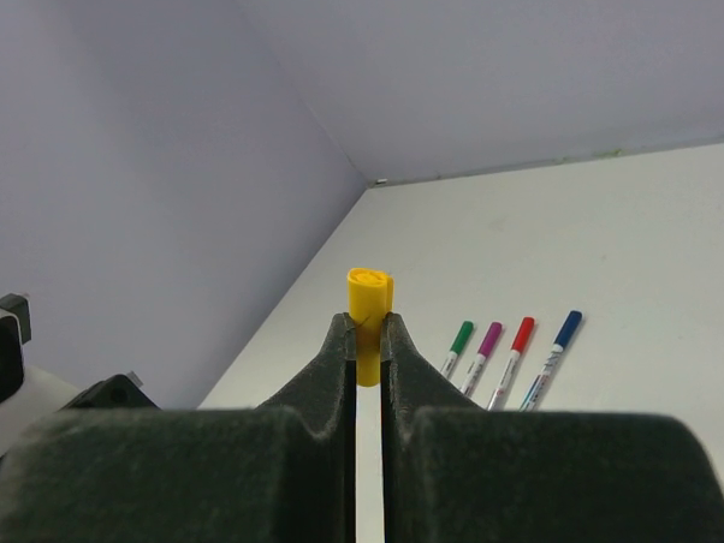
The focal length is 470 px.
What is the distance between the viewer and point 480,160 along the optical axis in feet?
2.552

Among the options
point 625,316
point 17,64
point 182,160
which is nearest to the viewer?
point 625,316

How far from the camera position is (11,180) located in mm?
631

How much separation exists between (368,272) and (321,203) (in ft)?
2.703

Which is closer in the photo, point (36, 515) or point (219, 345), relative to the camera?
point (36, 515)

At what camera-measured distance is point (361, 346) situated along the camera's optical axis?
11.3 centimetres

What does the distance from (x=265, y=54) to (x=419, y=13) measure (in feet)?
1.099

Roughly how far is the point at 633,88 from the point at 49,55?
76.1 cm

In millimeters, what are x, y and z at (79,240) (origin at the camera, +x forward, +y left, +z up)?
(685, 407, 44)

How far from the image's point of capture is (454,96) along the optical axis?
0.711 metres

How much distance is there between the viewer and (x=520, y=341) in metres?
0.474

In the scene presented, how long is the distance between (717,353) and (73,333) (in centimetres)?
77.0

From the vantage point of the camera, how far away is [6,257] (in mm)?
632

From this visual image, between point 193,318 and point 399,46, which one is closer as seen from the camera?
point 399,46

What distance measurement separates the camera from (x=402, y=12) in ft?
2.129

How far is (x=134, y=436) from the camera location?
3.4 cm

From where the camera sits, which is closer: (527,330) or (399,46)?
(527,330)

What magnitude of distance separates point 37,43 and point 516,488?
821 mm

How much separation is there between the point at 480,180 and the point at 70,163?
60.4 centimetres

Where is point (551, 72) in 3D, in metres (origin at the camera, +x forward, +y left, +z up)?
(0.593, -0.242, 0.254)

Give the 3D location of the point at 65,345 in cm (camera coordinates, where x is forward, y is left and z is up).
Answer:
(68.0, 42.5, -10.6)

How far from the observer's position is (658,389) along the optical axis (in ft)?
1.213

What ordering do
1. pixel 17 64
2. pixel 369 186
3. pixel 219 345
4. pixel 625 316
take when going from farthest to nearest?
pixel 369 186 > pixel 219 345 > pixel 17 64 > pixel 625 316
